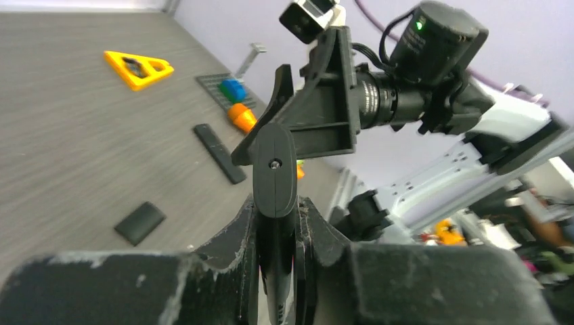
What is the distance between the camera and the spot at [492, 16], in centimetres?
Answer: 64.5 cm
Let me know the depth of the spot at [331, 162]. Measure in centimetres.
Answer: 91.3 cm
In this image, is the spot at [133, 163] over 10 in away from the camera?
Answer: Yes
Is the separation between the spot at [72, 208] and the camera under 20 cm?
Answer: No
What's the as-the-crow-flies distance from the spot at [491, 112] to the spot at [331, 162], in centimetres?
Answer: 56.8 cm
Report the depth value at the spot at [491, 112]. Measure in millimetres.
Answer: 360 mm
